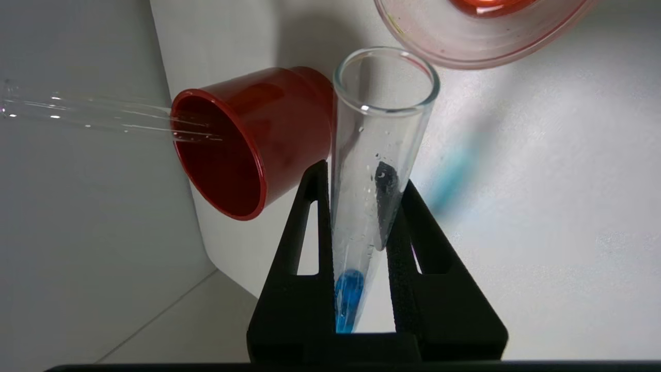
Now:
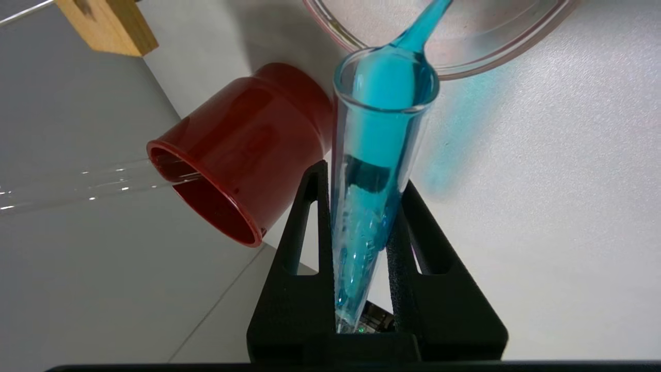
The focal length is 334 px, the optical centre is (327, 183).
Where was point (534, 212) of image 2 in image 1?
[507, 229]
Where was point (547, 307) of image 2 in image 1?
hidden
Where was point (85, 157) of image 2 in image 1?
[73, 123]
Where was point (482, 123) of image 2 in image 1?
[477, 140]
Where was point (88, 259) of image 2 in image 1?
[34, 232]
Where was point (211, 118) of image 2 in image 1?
[247, 87]
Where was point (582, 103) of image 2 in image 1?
[559, 127]
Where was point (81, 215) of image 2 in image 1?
[45, 181]
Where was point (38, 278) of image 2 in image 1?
out of view
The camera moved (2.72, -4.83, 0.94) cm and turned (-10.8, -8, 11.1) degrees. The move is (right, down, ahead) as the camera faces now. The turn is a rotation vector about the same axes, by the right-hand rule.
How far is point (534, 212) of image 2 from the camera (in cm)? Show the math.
In image 1: (507, 229)
Lens distortion: small
Without the rotation = (507, 229) rotated by (10.8, 8, -11.1) degrees = (573, 124)
Disparity in y = 124 - 212 = -88 px
Pixels from centre = 124 - 183 = -59 px
Depth = (focal length * move down - pixels from centre * move ahead) / disparity = (334 * (-4.83) - (-59) * 0.94) / (-88) = (-1613.22 - (-55.46)) / (-88) = -1557.76 / (-88) = 17.7 cm
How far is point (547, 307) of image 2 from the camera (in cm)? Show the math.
In image 1: hidden, so can't triangulate
Depth by eye: about 22.6 cm
